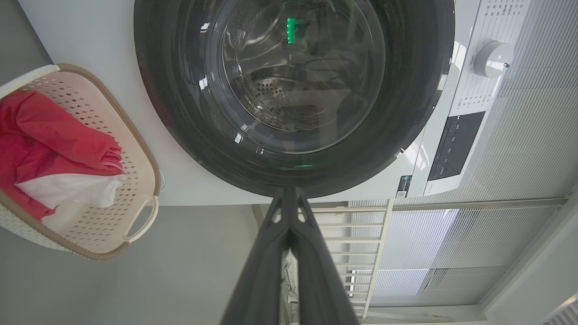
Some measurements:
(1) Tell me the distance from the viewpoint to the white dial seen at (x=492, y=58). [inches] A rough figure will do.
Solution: about 13 in
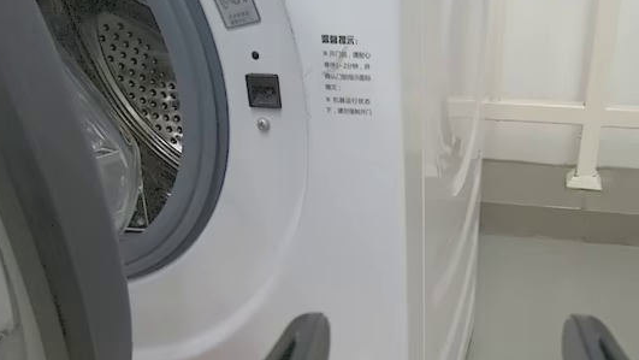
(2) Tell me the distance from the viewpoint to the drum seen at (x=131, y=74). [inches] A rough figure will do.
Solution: about 30 in
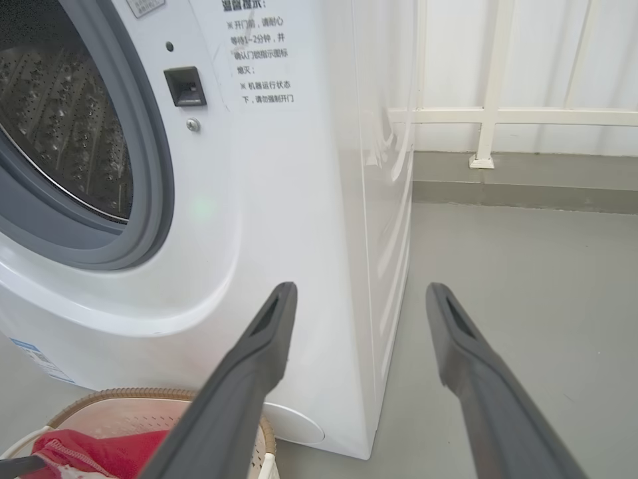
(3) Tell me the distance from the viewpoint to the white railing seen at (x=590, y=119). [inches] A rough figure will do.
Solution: about 30 in
